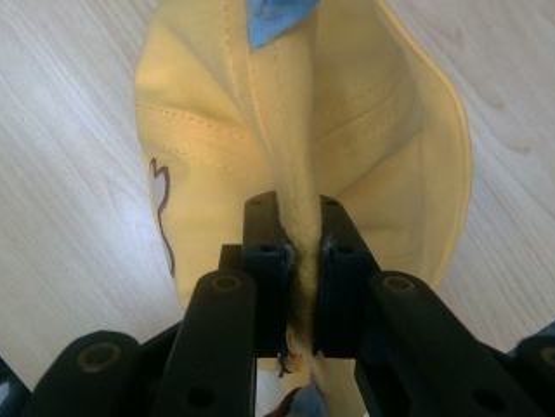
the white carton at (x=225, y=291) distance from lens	white carton not visible
the spot at (x=509, y=92) depth	240 mm
measured distance the spot at (x=486, y=221) to the spot at (x=68, y=231)	265 mm
distance the yellow fabric at (x=300, y=216) to the spot at (x=84, y=211)	185 mm
